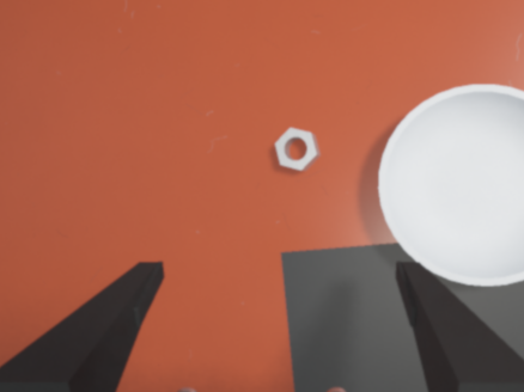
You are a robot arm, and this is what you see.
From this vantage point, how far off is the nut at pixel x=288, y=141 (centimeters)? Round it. About 24 cm
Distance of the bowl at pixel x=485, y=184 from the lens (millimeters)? About 216 mm
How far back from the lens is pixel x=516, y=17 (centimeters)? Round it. About 21 cm
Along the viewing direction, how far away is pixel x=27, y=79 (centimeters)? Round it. About 30 cm
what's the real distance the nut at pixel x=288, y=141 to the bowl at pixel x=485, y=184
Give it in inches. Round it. About 4 in
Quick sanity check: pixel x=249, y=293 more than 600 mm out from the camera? No
